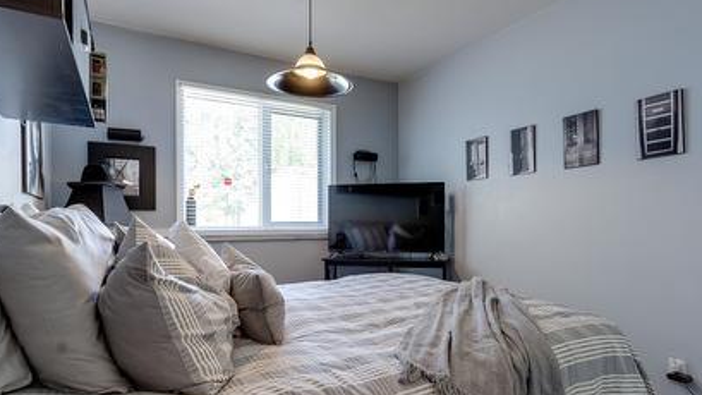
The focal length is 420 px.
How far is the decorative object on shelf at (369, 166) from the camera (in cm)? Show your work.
Edges: (365, 149), (365, 181)
Physical span ~ 33.9 cm
Span in pixels = 181 - 149 = 32 px
Depth = focal length * physical span / span in pixels = 420 * 33.9 / 32 = 444.9 cm
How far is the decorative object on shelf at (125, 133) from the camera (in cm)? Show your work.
Edges: (106, 133), (143, 135)
Physical span ~ 29.1 cm
Span in pixels = sqrt((143 - 106)**2 + (135 - 133)**2) = 37 px
Depth = focal length * physical span / span in pixels = 420 * 29.1 / 37 = 330.3 cm
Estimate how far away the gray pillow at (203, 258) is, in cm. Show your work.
Edges: (172, 225), (229, 291)
Physical span ~ 32.0 cm
Span in pixels = sqrt((229 - 172)**2 + (291 - 225)**2) = 87 px
Depth = focal length * physical span / span in pixels = 420 * 32.0 / 87 = 154.5 cm
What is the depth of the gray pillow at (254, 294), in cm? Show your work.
Edges: (232, 246), (260, 343)
Physical span ~ 33.1 cm
Span in pixels = sqrt((260 - 232)**2 + (343 - 246)**2) = 101 px
Depth = focal length * physical span / span in pixels = 420 * 33.1 / 101 = 137.6 cm
